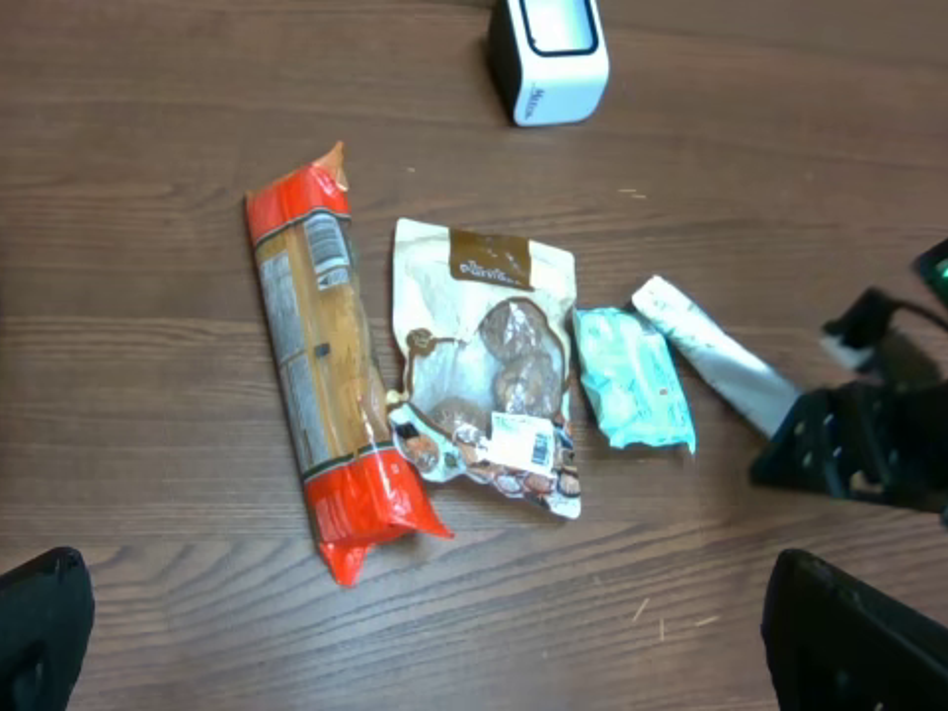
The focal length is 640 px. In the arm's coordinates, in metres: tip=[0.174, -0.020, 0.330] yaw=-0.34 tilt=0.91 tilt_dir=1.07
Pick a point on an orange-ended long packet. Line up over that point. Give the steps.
Orange-ended long packet: pixel (364, 486)
Spot straight below the gripper: (305, 638)
Offset right in the image: about 0.026 m
Offset up in the image: about 0.085 m
Image right, in the arm's axes = (cos(yaw), sin(yaw)) = (cos(-0.34), sin(-0.34)) = (0.943, -0.333)
Image up, in the arm's axes = (-sin(yaw), cos(yaw)) = (0.333, 0.943)
Move = offset right * image right + offset up * image up = 0.026 * (0.943, -0.333) + 0.085 * (0.333, 0.943) = (0.053, 0.071) m
Goal = tip + move = (0.174, -0.020) + (0.053, 0.071) = (0.227, 0.051) m
Distance to move = sqrt(0.053^2 + 0.071^2) = 0.089 m
Lined up already (within 0.02 m)? 0.089 >= 0.02, so no
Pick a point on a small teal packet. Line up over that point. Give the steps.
Small teal packet: pixel (632, 386)
Spot straight below the gripper: (305, 638)
Offset right in the image: about 0.230 m
Offset up in the image: about 0.178 m
Image right, in the arm's axes = (cos(yaw), sin(yaw)) = (cos(-0.34), sin(-0.34)) = (0.943, -0.333)
Image up, in the arm's axes = (-sin(yaw), cos(yaw)) = (0.333, 0.943)
Move = offset right * image right + offset up * image up = 0.230 * (0.943, -0.333) + 0.178 * (0.333, 0.943) = (0.276, 0.091) m
Goal = tip + move = (0.174, -0.020) + (0.276, 0.091) = (0.450, 0.071) m
Distance to move = sqrt(0.276^2 + 0.091^2) = 0.291 m
Lined up already (within 0.02 m)? 0.291 >= 0.02, so no
